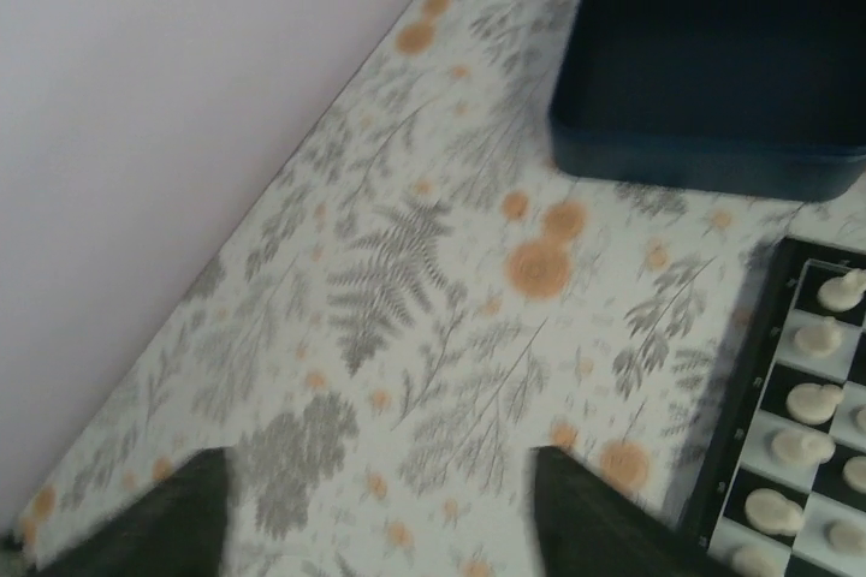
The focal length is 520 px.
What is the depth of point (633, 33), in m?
0.411
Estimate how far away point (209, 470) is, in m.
0.082
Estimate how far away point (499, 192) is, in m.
0.413
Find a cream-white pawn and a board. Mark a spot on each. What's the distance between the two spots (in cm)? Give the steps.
Cream-white pawn: at (811, 402), depth ≈ 27.9 cm
Board: at (740, 469), depth ≈ 28.5 cm
Gap in the image plane ≈ 5.1 cm
Depth gap = 28.5 - 27.9 = 0.6 cm
Total distance = √(gap in the image plane² + depth gap²) = √(5.1² + 0.6²) = 5.1 cm
